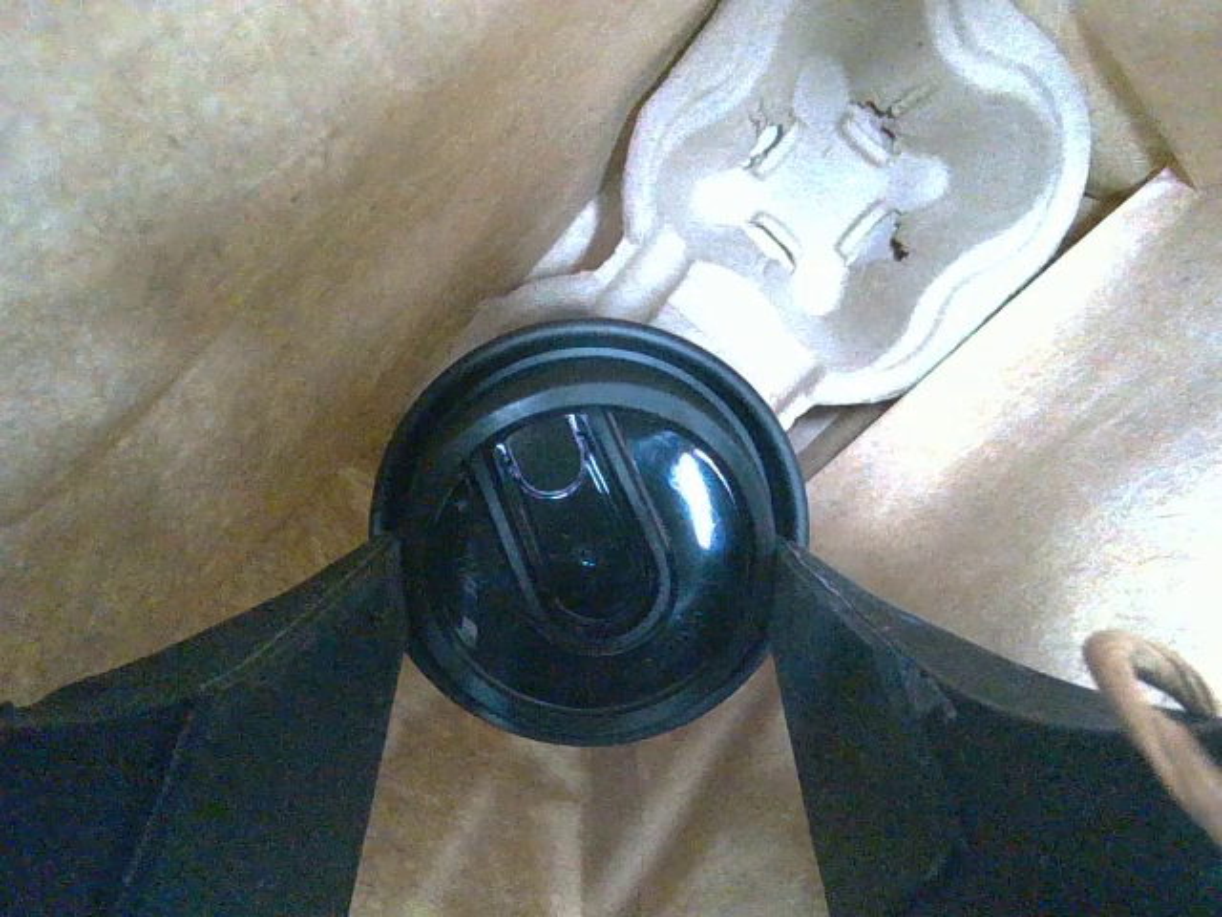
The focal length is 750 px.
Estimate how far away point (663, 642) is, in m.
0.092
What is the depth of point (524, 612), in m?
0.102
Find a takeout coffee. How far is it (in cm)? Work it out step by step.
Location: (583, 526)
Edge pixels: (404, 589), (797, 468)
Size in the image = √((797 - 404)² + (589 - 468)²) = 411 px
Real size ≈ 7.5 cm
Depth = focal length × real size / size in the image = 750 × 7.5 / 411 = 13.7 cm
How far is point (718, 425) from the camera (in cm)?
12.9
